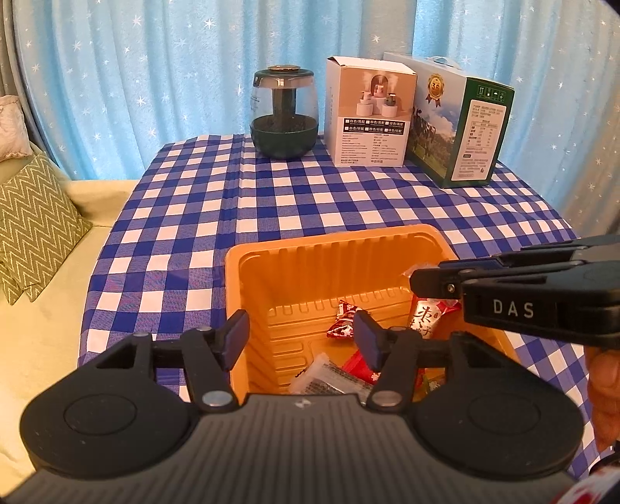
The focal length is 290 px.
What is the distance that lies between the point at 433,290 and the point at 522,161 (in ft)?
2.93

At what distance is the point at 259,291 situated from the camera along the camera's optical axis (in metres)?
0.26

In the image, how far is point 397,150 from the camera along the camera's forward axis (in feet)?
1.59

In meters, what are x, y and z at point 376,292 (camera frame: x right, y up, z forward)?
(0.079, -0.050, 0.300)

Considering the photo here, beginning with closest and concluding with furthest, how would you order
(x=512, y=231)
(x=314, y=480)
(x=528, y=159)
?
(x=314, y=480) < (x=512, y=231) < (x=528, y=159)

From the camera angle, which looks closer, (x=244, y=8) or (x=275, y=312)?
(x=275, y=312)

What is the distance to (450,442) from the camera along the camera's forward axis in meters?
0.04

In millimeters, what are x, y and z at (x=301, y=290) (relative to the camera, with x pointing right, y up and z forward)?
(-1, -44, 281)

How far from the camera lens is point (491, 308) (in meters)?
0.10

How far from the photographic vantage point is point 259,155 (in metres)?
0.53

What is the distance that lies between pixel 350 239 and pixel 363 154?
0.28 metres

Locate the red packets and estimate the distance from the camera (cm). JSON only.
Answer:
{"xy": [343, 323], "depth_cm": 25.6}

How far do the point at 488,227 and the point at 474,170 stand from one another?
127 millimetres

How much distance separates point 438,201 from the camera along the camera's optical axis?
1.399 ft

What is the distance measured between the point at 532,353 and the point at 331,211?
0.32 m

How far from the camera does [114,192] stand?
811mm

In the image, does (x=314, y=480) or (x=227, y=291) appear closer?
(x=314, y=480)

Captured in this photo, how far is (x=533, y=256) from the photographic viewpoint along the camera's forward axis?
0.446ft
